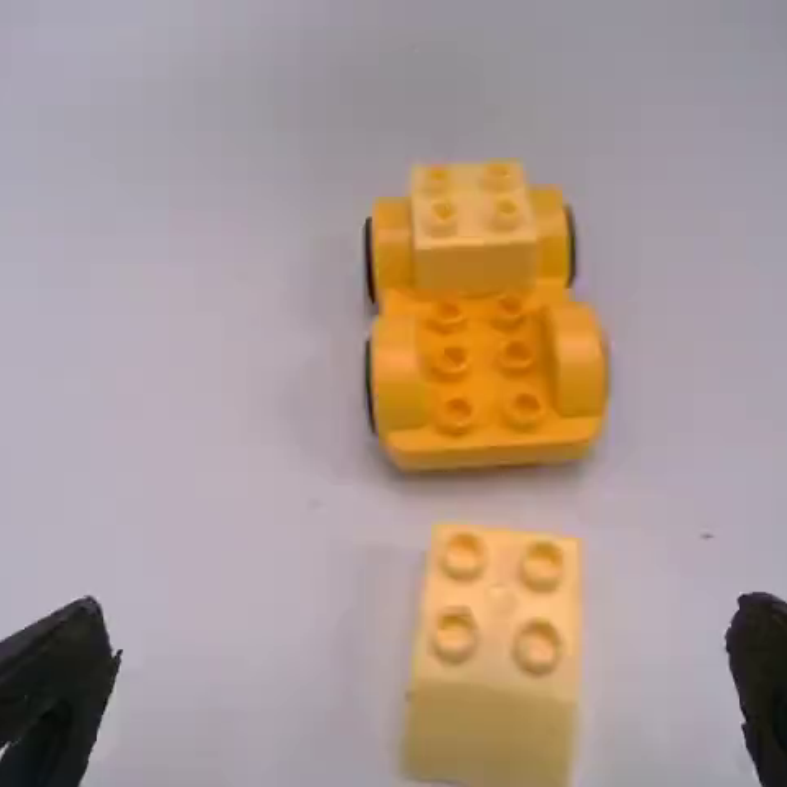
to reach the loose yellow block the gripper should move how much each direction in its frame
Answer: Right: 1.4 centimeters / down: 2.6 centimeters / forward: 1.9 centimeters
